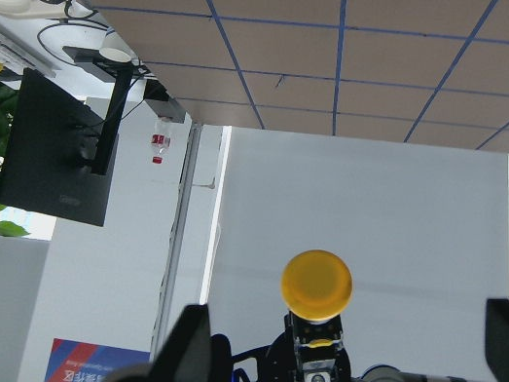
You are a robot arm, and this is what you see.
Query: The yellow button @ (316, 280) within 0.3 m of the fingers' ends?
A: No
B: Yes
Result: B
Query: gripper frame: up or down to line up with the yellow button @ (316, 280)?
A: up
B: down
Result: B
